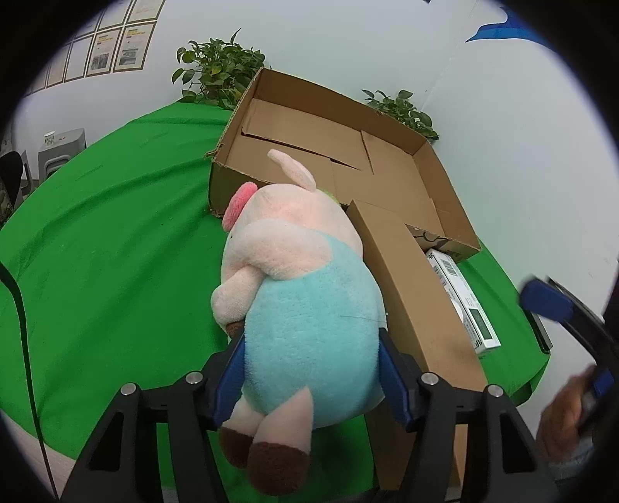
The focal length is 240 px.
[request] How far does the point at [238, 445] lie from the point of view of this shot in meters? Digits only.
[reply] 0.086
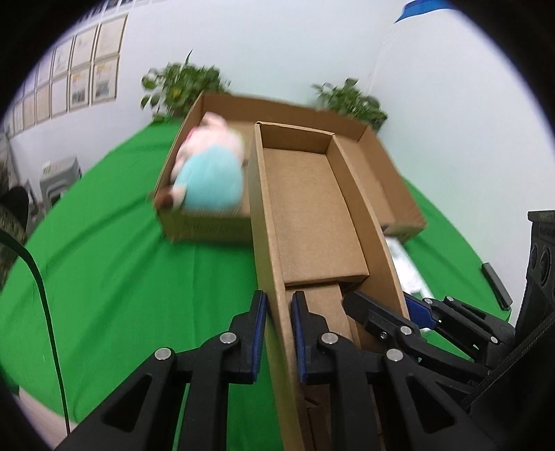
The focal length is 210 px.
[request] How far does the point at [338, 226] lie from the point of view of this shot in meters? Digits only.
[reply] 0.160
